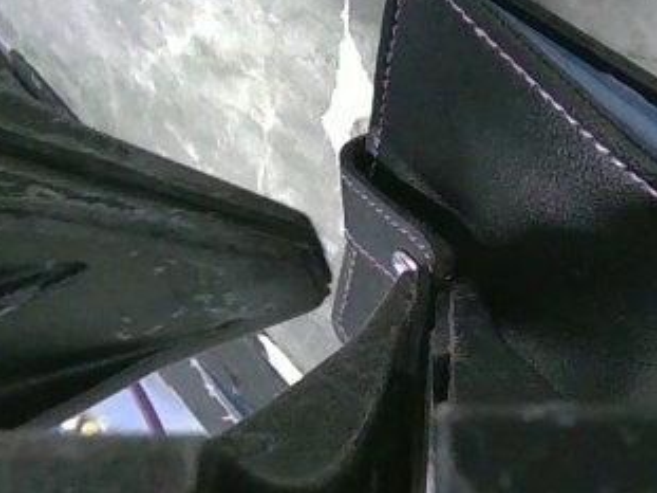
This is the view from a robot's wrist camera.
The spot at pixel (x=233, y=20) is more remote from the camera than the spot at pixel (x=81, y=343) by eight centimetres.
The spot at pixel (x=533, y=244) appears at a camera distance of thirteen centimetres.
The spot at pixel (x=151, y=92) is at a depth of twenty-nine centimetres.
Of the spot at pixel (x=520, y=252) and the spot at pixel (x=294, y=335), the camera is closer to the spot at pixel (x=520, y=252).
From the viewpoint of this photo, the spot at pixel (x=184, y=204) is thirteen centimetres away.
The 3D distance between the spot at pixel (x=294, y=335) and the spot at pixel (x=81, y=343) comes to fifteen centimetres.
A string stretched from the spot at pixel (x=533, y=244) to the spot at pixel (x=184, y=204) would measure five centimetres.
